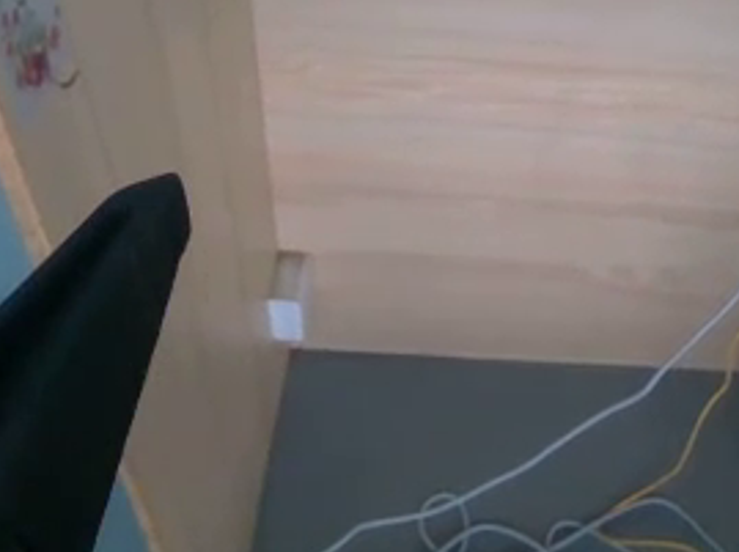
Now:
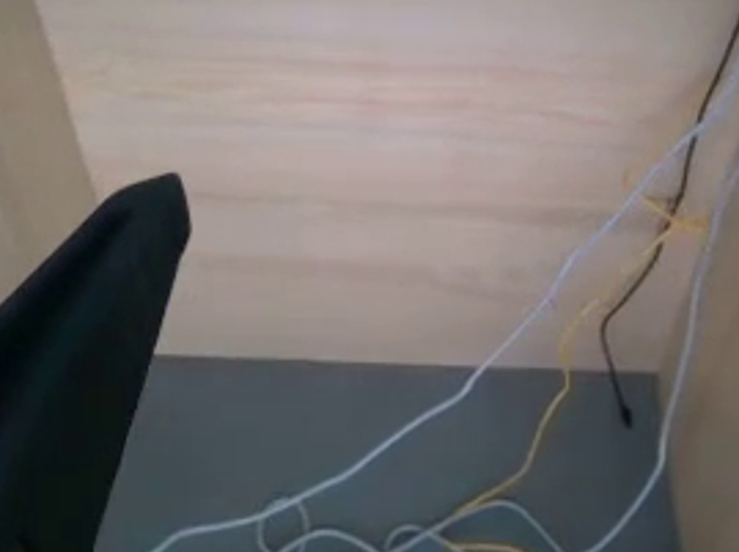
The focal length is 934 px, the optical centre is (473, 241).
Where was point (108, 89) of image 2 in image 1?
[306, 86]
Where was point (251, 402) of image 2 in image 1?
[398, 398]
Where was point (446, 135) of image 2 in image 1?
[632, 137]
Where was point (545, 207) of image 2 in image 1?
[715, 208]
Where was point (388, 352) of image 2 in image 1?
[529, 350]
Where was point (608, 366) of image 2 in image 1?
out of view
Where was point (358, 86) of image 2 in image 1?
[555, 87]
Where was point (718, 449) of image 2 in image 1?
out of view
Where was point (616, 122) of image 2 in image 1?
out of view
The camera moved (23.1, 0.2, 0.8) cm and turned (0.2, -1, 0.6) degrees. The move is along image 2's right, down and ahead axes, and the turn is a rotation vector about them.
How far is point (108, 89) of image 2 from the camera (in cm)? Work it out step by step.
Same point in image 1: (306, 86)
Lens distortion: small
With the camera's turn undone = (306, 86) rotated by (-0.2, 1, -0.6) degrees = (321, 91)
Shift in x = 321 − 108 = 213 px
Pixels from centre = 321 − 473 = -152 px
Depth = (focal length × move right − pixels from centre × move ahead) ÷ shift = (934 × 23.1 − (-152) × 0.8) ÷ 213 = (21575.4 − (-121.6)) ÷ 213 = 21697 ÷ 213 = 101.9 cm
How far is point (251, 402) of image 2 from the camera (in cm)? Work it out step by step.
Same point in image 1: (398, 398)
Lens distortion: small
With the camera's turn undone = (398, 398) rotated by (-0.2, 1, -0.6) degrees = (416, 402)
Shift in x = 416 − 251 = 165 px
Pixels from centre = 416 − 473 = -57 px
Depth = (focal length × move right − pixels from centre × move ahead) ÷ shift = (934 × 23.1 − (-57) × 0.8) ÷ 165 = (21575.4 − (-45.6)) ÷ 165 = 21621 ÷ 165 = 131.0 cm
